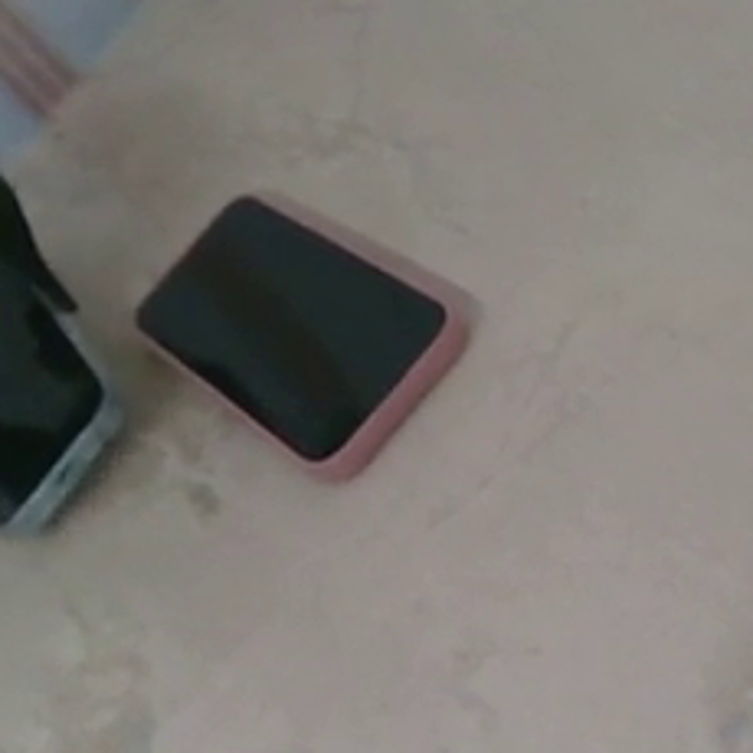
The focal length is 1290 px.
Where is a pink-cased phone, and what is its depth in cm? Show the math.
Position in the image: (306, 329)
Endpoints: (236, 408), (370, 244)
Span in pixels = sqrt((370 - 236)^2 + (408 - 244)^2) = 212 px
Real span: about 7.7 cm
Depth = focal length * real span / span in pixels = 1290 * 7.7 / 212 = 46.9 cm
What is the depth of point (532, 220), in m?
0.444
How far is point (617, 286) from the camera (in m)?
0.412
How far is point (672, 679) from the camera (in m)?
0.341
